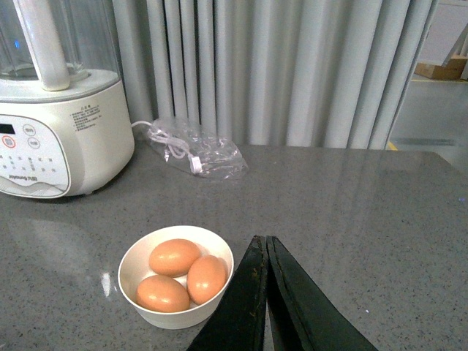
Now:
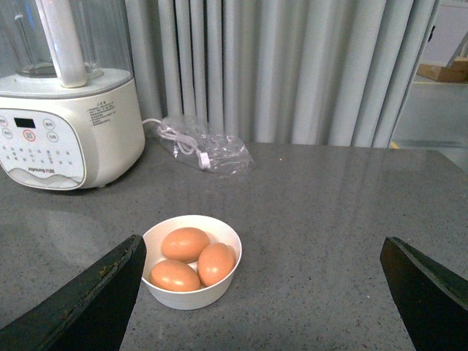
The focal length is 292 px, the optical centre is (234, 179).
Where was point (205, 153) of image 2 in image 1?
[197, 158]
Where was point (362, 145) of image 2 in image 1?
[358, 147]
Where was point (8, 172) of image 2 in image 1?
out of view
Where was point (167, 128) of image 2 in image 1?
[158, 130]
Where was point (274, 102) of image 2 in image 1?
[268, 103]
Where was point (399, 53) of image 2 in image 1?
[396, 52]
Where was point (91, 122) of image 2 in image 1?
[74, 127]
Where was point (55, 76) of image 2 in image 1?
[37, 78]
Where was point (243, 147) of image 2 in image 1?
[236, 150]
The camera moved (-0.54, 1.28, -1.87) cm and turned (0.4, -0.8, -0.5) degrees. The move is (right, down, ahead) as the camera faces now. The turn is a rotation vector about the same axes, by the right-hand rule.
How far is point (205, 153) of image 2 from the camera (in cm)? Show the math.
In image 1: (197, 158)
Lens distortion: small
With the camera's turn undone = (197, 158) rotated by (-0.4, 0.8, 0.5) degrees = (201, 160)
Parallax in y = 160 - 153 = 7 px, too small to triangulate
Depth by eye ~ 57.4 cm
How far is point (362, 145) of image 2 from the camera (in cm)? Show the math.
In image 1: (358, 147)
Lens distortion: small
With the camera's turn undone = (358, 147) rotated by (-0.4, 0.8, 0.5) degrees = (363, 150)
Parallax in y = 150 - 145 = 5 px, too small to triangulate
Depth by eye ~ 69.1 cm
